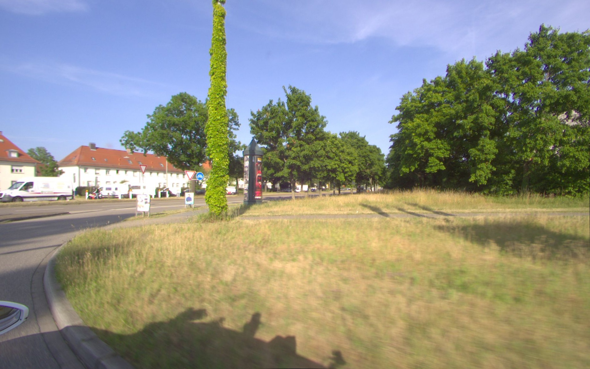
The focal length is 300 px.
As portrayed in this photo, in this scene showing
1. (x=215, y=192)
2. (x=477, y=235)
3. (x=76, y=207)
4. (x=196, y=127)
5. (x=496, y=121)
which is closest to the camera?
(x=477, y=235)

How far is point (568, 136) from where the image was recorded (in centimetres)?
2073

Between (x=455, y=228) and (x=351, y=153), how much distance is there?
32829mm

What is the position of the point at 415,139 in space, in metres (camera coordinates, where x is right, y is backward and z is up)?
(11.85, -29.78, 4.82)

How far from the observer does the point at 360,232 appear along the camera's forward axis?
8.87 meters

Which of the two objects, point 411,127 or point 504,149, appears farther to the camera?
point 411,127

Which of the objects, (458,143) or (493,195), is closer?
(493,195)

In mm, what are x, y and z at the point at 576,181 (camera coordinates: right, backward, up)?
(21359, -22961, 602)

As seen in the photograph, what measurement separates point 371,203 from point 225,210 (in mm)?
12960

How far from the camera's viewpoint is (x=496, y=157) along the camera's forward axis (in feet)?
83.4

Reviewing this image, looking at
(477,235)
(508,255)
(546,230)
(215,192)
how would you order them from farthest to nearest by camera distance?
(215,192), (546,230), (477,235), (508,255)

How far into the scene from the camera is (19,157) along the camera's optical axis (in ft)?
189

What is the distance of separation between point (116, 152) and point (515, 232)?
8734 cm

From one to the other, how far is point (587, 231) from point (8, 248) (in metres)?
15.7

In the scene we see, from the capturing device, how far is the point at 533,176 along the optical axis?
24289 millimetres

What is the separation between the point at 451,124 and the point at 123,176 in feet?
247

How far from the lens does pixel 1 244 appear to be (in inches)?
334

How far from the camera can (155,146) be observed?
4265 cm

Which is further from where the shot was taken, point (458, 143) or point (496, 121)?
point (458, 143)

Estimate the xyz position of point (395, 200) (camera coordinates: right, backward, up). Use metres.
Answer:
(7.84, -23.51, -0.78)

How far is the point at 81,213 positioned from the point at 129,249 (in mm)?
15696

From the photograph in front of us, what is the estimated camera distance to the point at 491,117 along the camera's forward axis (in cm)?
2496

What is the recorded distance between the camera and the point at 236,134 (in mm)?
43184
